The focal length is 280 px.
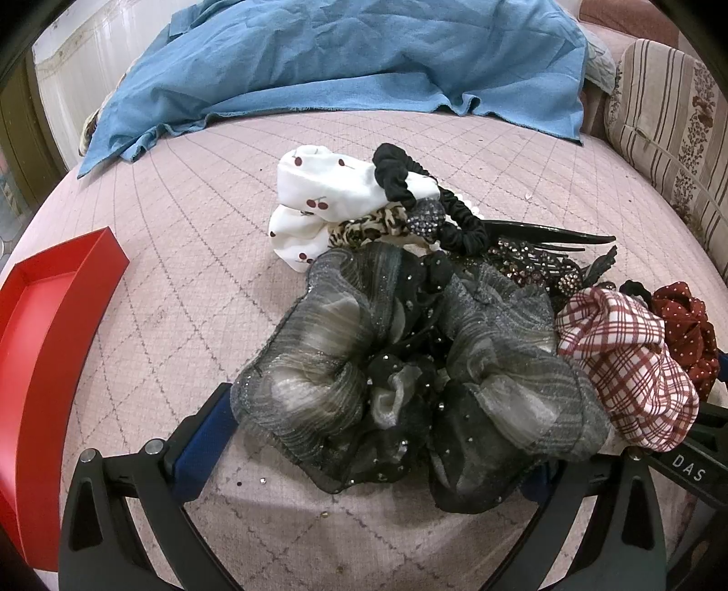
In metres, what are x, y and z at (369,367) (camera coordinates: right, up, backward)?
(0.002, -0.017, -0.075)

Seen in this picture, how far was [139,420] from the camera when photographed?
92 millimetres

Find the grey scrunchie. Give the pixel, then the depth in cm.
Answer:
[409, 377], 6.9 cm

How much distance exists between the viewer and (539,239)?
0.115m

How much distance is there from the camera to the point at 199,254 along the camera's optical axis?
0.507ft

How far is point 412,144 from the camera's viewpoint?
0.782 ft

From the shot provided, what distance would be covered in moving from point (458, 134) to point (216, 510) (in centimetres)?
37.0

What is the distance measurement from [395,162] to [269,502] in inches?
5.13

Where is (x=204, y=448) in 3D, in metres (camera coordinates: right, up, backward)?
(-0.050, -0.046, -0.071)

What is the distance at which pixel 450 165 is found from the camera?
213 millimetres

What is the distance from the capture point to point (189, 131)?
0.339m

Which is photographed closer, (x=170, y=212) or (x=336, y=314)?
(x=336, y=314)

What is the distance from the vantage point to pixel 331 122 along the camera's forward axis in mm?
285

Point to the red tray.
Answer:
(49, 328)

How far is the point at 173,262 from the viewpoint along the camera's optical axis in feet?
0.497

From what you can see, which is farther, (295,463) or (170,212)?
(170,212)

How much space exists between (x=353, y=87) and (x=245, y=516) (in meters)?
0.473

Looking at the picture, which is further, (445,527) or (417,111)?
(417,111)

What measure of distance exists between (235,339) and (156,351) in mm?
48
